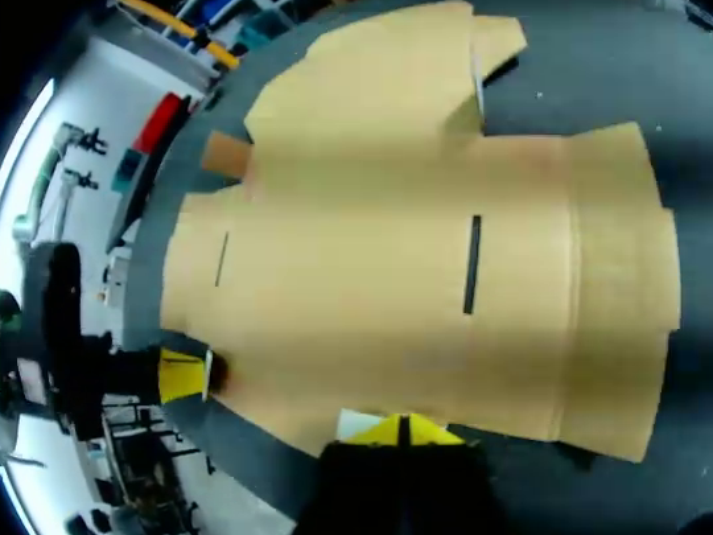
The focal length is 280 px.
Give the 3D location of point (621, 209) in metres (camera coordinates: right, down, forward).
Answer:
(0.113, -0.032, 0.078)

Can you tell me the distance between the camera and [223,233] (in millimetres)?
223

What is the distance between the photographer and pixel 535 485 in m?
0.07

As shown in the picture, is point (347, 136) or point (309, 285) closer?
point (309, 285)

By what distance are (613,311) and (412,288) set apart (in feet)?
0.29

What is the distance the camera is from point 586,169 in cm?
9.1

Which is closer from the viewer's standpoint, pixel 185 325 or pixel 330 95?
pixel 330 95

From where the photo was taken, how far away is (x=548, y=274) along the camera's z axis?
0.09m

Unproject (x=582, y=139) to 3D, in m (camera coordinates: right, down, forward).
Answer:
(0.109, -0.072, 0.094)

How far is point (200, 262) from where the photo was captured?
0.777ft

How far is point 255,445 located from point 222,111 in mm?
471

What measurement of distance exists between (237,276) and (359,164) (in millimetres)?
117

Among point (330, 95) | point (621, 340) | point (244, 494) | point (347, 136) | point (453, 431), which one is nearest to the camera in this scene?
point (621, 340)

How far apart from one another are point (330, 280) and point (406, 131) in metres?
0.10

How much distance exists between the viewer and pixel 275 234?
0.18m

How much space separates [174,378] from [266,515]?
159.1cm

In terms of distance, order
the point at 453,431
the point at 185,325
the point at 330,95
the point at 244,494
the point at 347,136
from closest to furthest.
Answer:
the point at 453,431 < the point at 347,136 < the point at 330,95 < the point at 185,325 < the point at 244,494

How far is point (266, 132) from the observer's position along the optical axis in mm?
236

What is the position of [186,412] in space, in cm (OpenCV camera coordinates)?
(-17.7, 13.2, 21.0)

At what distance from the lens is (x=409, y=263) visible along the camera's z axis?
0.406ft

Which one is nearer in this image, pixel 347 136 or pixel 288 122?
pixel 347 136

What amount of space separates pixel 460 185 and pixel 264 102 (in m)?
0.27

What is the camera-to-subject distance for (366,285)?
13.2 centimetres
